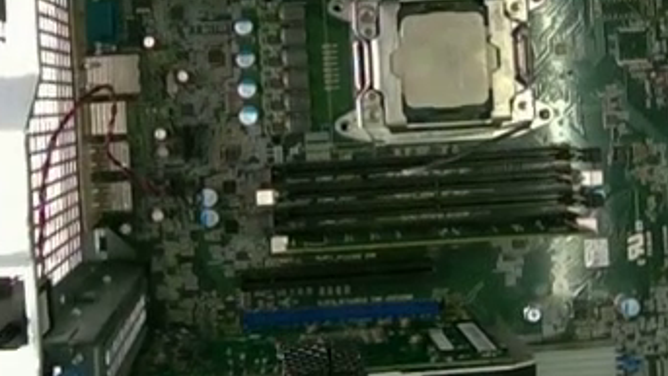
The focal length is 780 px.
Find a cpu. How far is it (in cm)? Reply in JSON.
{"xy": [443, 59], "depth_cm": 35.4}
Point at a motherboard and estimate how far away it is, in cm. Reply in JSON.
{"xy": [631, 244], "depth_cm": 36.2}
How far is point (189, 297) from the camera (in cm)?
35.8
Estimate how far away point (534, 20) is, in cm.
36.3
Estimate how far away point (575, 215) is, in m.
0.352
